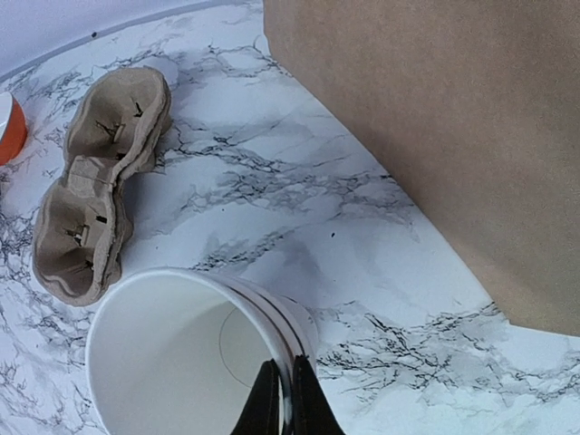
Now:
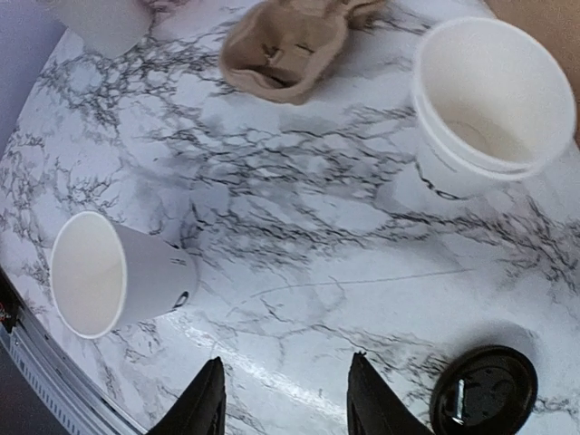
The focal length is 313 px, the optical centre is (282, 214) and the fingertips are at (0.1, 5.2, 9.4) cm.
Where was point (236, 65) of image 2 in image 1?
[49, 266]
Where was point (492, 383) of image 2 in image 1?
out of view
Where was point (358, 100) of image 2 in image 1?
[163, 261]
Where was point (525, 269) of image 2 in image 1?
[381, 389]
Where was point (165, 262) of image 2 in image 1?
out of view
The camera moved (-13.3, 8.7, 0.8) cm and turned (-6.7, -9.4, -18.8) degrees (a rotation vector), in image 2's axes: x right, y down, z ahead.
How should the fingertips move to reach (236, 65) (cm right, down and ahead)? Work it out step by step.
Same point in image 1: (49, 266)
Lens distortion: too large to triangulate
Depth ~ 26.0 cm
Right of the camera ~ -4.1 cm
Down from the camera ~ -13.5 cm
Offset = (right, down, depth) - fingertips = (-4.1, -13.5, 26.0) - (0.1, 5.2, 9.4) = (-4.2, -18.7, 16.6) cm
If I closed now, would that point be between the fingertips? no
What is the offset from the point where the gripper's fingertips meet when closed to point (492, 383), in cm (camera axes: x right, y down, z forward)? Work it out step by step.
Same point in image 1: out of view, so can't triangulate
Depth ~ 18.3 cm
Right of the camera ~ 16.5 cm
Down from the camera ~ 13.3 cm
Offset = (right, down, depth) - fingertips = (16.5, 13.3, 18.3) - (0.1, 5.2, 9.4) = (16.4, 8.1, 8.9) cm
If I closed now, would that point be between the fingertips? no
